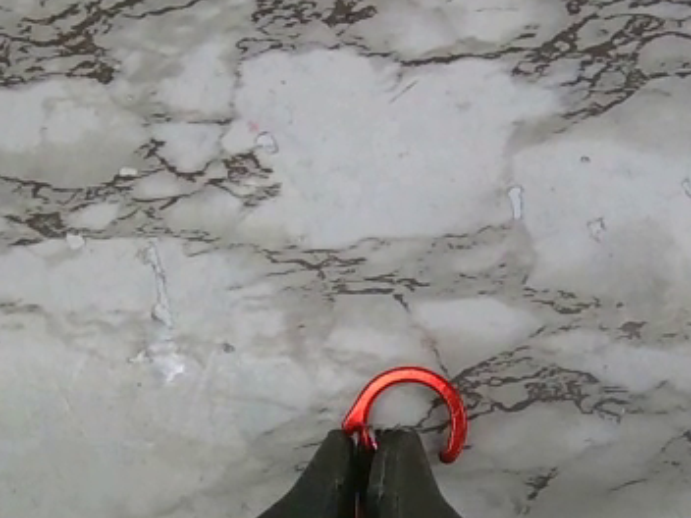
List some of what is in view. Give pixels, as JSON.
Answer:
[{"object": "red clip-style keyring", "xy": [409, 399]}]

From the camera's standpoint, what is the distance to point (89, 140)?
16.6 cm

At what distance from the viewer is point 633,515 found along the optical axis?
14.3 centimetres

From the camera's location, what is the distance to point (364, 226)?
0.16 m

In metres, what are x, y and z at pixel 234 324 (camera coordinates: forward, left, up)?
(0.156, 0.022, -0.013)

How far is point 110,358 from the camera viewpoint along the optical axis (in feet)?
0.52

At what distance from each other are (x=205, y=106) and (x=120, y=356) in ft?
0.18

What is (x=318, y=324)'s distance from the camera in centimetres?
15.5

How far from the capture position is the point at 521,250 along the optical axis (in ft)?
0.51

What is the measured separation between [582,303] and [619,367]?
0.01 metres

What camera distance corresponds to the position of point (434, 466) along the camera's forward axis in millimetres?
148

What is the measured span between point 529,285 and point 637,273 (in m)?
0.02

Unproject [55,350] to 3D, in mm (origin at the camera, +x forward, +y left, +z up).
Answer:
(158, 58, -19)

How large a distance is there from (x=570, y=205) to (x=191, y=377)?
0.08m

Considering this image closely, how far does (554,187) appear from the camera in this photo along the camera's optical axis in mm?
156
